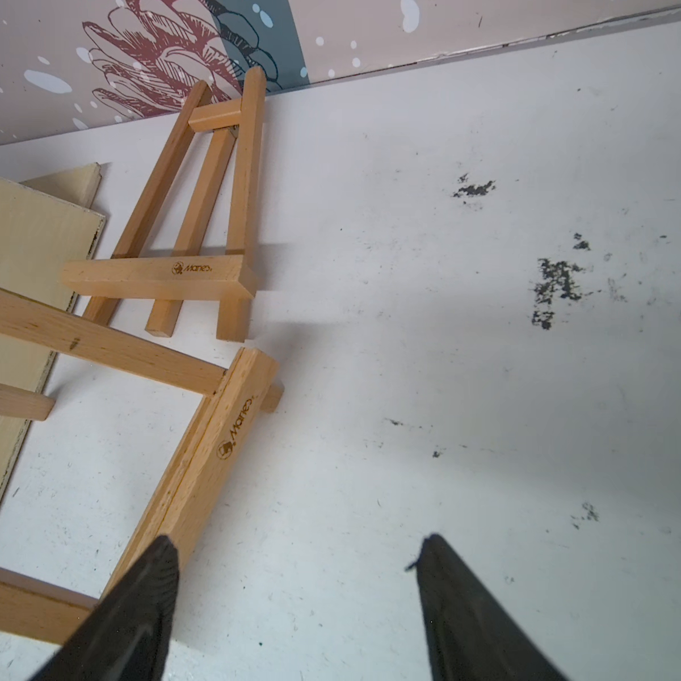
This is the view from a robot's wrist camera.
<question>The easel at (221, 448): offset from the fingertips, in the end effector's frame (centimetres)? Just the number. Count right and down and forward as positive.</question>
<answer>(-4.3, 5.7, 9.9)</answer>
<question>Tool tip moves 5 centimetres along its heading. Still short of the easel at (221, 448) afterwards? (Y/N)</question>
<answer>Y</answer>
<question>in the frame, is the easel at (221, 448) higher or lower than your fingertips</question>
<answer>higher</answer>
